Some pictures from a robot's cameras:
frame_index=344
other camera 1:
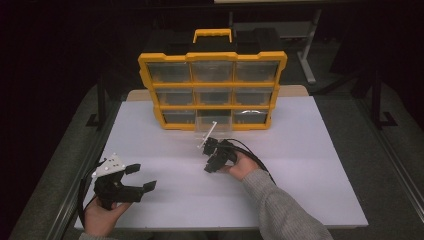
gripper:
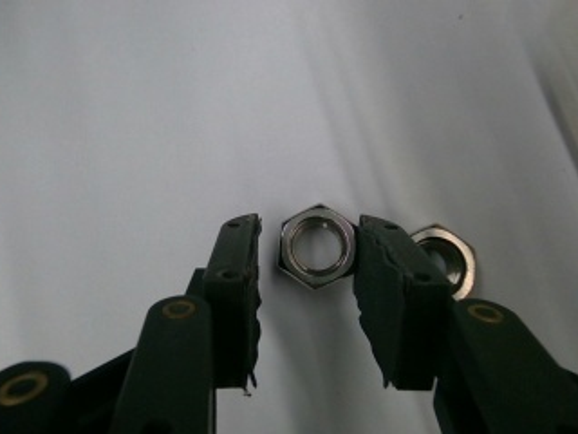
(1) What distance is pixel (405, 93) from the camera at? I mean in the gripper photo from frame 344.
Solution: 0.12 meters.
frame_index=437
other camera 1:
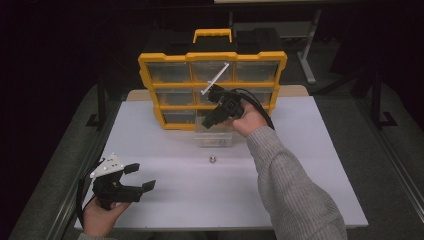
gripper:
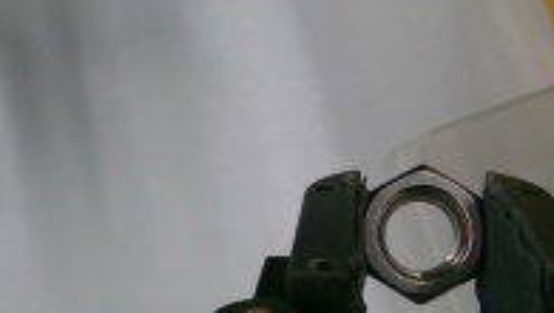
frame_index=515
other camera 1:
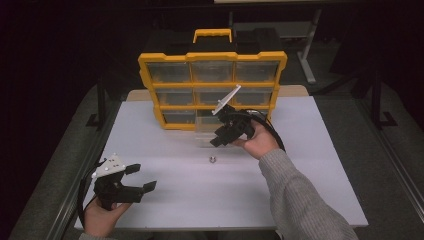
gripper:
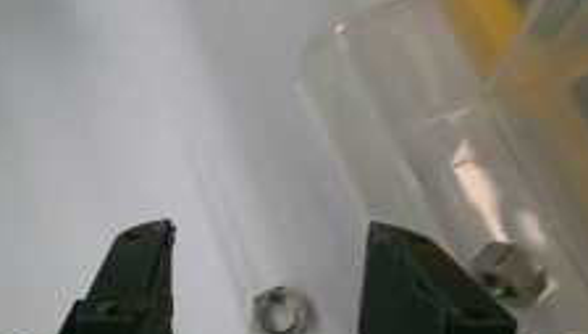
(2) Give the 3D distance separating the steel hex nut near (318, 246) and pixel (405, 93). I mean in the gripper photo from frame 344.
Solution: 0.05 meters.
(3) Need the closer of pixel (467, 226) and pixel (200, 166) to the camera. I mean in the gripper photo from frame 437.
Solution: Pixel (467, 226).
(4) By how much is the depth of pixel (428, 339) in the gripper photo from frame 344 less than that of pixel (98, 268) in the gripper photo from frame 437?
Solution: 0.23 meters.
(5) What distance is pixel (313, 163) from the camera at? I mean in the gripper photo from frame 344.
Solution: 0.12 meters.
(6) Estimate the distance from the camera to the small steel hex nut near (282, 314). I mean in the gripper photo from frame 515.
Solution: 0.23 meters.
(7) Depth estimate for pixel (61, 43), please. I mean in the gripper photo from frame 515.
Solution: 0.28 meters.
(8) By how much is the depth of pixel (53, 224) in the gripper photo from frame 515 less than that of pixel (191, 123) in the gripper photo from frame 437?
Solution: 0.07 meters.
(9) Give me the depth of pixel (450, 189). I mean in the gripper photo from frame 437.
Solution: 0.10 meters.
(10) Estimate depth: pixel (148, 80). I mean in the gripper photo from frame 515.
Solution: 0.27 meters.
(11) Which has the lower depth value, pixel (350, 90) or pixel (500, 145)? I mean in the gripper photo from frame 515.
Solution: Pixel (350, 90).
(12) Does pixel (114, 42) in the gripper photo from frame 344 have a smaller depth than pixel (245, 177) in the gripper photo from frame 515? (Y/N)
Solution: Y.
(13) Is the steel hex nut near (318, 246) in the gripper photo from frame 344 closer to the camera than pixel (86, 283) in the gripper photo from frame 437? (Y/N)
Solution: Y.
